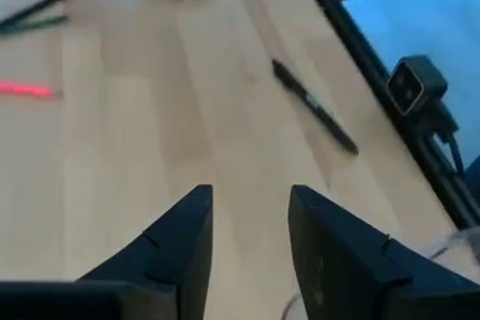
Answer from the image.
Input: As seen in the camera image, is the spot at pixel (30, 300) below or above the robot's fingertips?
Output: below
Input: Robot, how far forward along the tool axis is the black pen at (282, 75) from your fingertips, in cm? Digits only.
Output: 35.1
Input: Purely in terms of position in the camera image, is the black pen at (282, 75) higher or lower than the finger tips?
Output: higher
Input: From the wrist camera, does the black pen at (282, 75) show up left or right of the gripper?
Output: right
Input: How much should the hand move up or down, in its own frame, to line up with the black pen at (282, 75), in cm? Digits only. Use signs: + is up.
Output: -3.4
